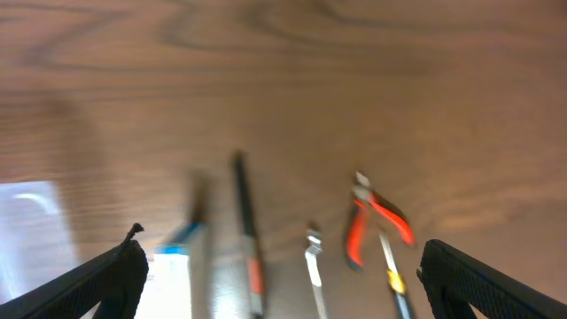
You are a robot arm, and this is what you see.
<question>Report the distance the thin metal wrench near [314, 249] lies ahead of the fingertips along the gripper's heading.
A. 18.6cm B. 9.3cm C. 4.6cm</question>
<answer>A</answer>
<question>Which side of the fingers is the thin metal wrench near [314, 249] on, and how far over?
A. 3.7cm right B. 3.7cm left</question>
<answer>A</answer>
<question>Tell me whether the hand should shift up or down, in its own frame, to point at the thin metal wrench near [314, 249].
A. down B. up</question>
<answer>A</answer>
